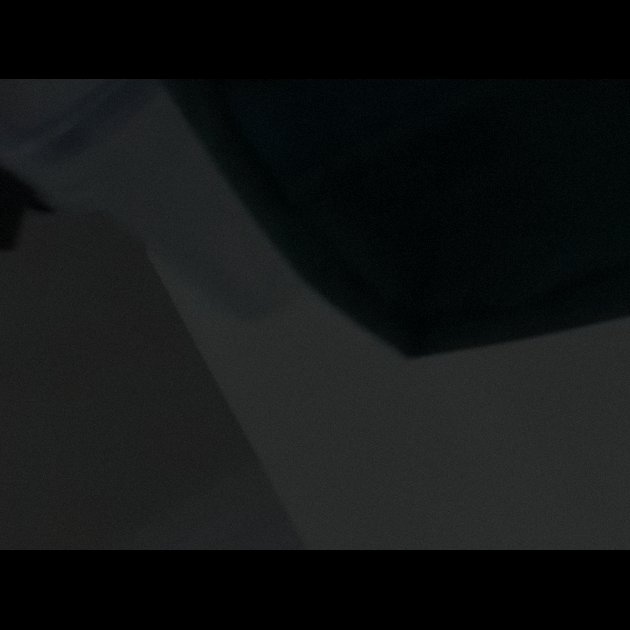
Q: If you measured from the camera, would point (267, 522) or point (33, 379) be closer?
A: point (267, 522)
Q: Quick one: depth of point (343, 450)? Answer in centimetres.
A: 76.6
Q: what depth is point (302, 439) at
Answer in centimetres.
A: 80.9
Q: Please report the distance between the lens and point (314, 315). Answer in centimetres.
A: 72.2
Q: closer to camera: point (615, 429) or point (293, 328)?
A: point (615, 429)
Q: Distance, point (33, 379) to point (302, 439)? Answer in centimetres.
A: 77.8
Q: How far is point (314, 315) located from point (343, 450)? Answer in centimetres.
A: 9.1
